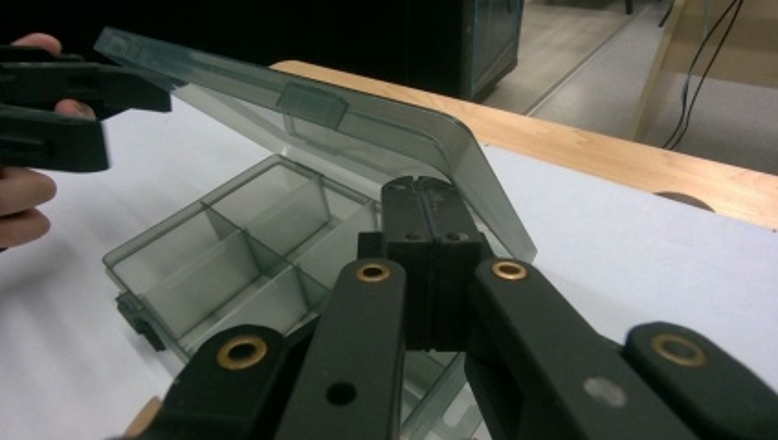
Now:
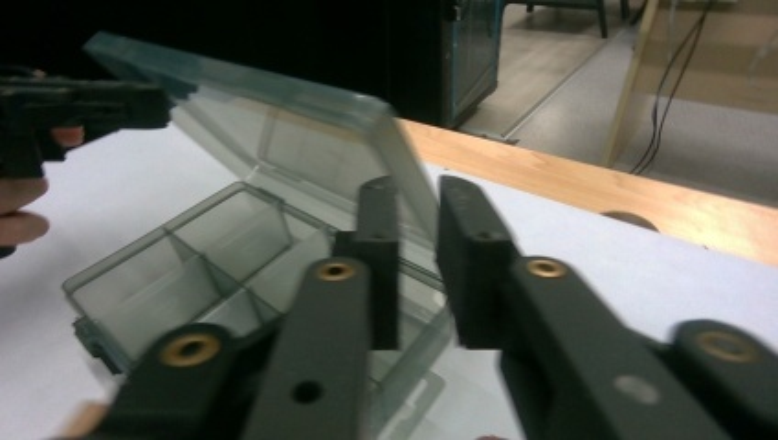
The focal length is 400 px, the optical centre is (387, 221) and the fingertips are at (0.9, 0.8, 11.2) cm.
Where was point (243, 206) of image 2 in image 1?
[280, 180]
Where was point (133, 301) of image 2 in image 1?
[175, 277]
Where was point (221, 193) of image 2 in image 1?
[256, 167]
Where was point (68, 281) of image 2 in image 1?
[109, 255]
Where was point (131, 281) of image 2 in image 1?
[172, 254]
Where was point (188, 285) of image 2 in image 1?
[229, 260]
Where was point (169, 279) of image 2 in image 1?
[211, 255]
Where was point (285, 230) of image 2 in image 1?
[325, 206]
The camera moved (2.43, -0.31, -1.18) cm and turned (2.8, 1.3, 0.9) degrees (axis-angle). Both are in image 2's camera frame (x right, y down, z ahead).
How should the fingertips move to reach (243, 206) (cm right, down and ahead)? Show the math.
In image 1: (280, 180)
Lens distortion: small
Corrected for the turn = (280, 180) rotated by (-2.8, -1.3, -0.9) degrees = (270, 201)
Disparity in x = 270 - 243 = 27 px
Pixels from centre = 270 - 387 = -117 px
Depth = (focal length * move right - pixels from centre * move ahead) / disparity = (400 * 2.43 - (-117) * (-1.18)) / 27 = (972 - 138.06) / 27 = 833.94 / 27 = 30.9 cm
Right of the camera = (x - centre x) * depth / focal length = (243 - 387) * 30.9 / 400 = -11.1 cm
Down from the camera = (y - centre y) * depth / focal length = (206 - 221) * 30.9 / 400 = -1.2 cm
Offset = (right, down, depth) - fingertips = (-11.1, -1.2, 30.9) - (0.9, 0.8, 11.2) = (-12.0, -2.0, 19.7) cm
Is that point where the fingertips would close? no
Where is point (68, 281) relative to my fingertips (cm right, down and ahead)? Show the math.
In image 1: (109, 255)
Lens distortion: small
Corrected for the turn = (109, 255) rotated by (-2.8, -1.3, -0.9) degrees = (94, 280)
Disparity in x = 94 - 68 = 26 px
Pixels from centre = 94 - 387 = -293 px
Depth = (focal length * move right - pixels from centre * move ahead) / disparity = (400 * 2.43 - (-293) * (-1.18)) / 26 = (972 - 345.74) / 26 = 626.26 / 26 = 24.1 cm
Right of the camera: about -19.5 cm
Down from the camera: about 3.7 cm
Offset = (right, down, depth) - fingertips = (-19.5, 3.7, 24.1) - (0.9, 0.8, 11.2) = (-20.4, 2.9, 12.9) cm
Is that point where the fingertips would close? no
